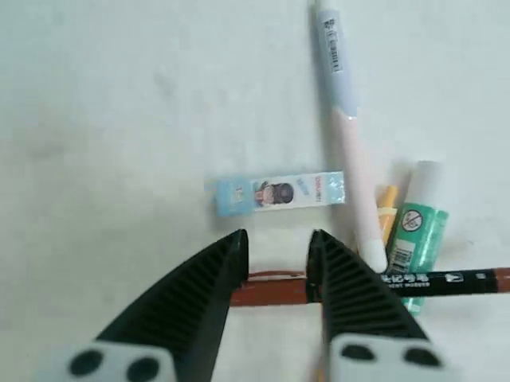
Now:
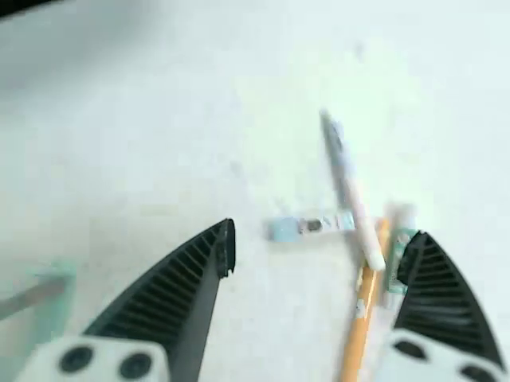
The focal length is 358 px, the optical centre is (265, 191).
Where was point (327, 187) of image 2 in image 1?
[307, 133]
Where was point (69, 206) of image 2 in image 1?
out of view
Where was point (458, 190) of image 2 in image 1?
[499, 154]
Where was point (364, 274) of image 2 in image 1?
hidden
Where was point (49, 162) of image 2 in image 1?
out of view
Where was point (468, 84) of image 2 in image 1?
out of view
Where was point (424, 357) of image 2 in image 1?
on the gripper
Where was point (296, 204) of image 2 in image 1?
[259, 155]
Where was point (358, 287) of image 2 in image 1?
hidden
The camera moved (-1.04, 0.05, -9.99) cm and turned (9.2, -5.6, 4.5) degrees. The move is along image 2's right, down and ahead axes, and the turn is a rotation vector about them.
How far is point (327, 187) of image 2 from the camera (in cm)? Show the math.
Same point in image 1: (307, 133)
Lens distortion: small
Without the rotation = (307, 133) rotated by (-9.2, 5.6, -4.5) degrees = (340, 186)
Disparity in x = 340 - 327 = 13 px
Pixels from centre = 340 - 265 = 75 px
Depth = (focal length * move right - pixels from centre * move ahead) / disparity = (358 * (-1.04) - 75 * (-9.99)) / 13 = (-372.32 - (-749.25)) / 13 = 376.93 / 13 = 29.0 cm
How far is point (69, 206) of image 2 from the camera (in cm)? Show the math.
Same point in image 1: out of view, so can't triangulate
Estimated depth ≈ 30.2 cm
